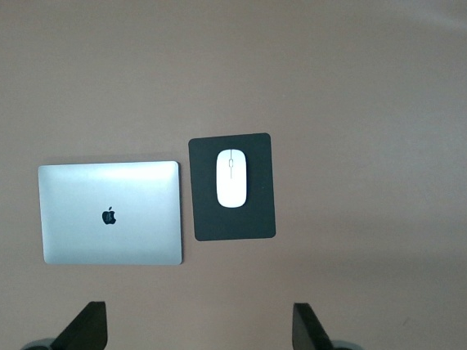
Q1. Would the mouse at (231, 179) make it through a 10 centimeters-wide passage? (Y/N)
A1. Y

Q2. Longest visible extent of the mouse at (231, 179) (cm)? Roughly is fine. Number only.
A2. 11

